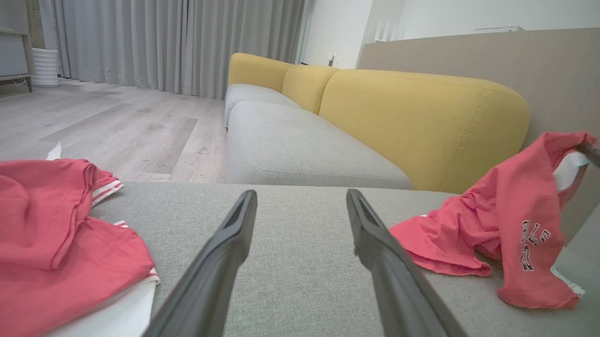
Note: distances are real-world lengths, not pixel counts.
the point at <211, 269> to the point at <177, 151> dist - 4.9 ft
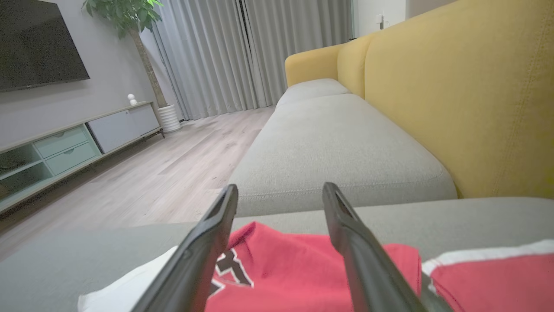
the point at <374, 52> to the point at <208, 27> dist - 9.8 ft
